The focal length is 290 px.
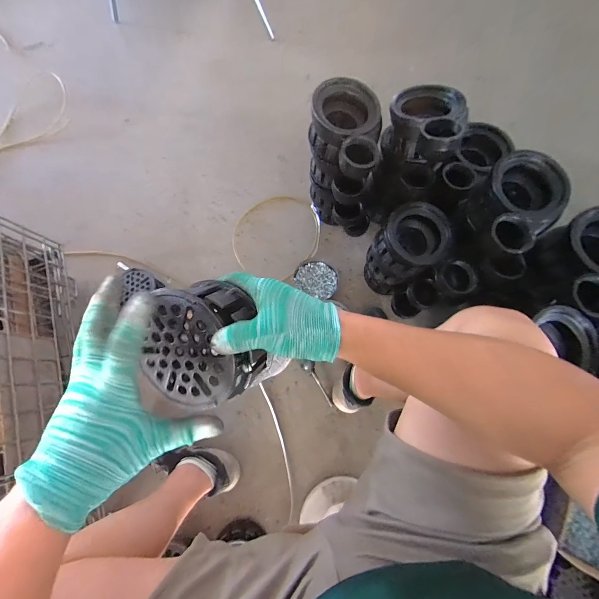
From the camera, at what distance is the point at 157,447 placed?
0.25 metres

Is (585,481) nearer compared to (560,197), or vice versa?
(585,481)

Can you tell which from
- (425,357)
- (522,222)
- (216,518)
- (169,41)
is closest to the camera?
(425,357)

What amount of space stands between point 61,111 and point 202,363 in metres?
1.27

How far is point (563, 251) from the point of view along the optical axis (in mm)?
544

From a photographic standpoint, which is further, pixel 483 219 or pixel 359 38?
pixel 359 38

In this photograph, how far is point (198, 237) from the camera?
0.91 m

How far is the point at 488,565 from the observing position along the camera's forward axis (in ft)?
1.05

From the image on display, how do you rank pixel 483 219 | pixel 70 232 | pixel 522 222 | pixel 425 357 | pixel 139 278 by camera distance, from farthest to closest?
pixel 70 232
pixel 139 278
pixel 483 219
pixel 522 222
pixel 425 357

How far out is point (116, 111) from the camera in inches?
40.86

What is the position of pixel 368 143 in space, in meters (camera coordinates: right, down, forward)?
(0.136, -0.308, 0.570)

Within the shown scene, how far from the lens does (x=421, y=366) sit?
0.27 metres

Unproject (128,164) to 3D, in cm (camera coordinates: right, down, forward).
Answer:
(-60.9, -47.8, 103.0)

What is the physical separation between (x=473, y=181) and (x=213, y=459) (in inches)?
33.63

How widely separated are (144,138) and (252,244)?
0.60 metres

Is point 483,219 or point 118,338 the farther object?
point 483,219

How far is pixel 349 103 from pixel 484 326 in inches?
20.87

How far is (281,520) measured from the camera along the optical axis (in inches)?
28.07

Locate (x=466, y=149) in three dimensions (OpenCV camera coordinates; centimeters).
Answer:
(45.2, -40.5, 78.1)

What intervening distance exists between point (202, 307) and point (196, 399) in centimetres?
11.0

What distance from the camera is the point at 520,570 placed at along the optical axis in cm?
31.6

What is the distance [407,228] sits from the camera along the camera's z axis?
0.68 meters

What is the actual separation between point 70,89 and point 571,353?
63.66 inches
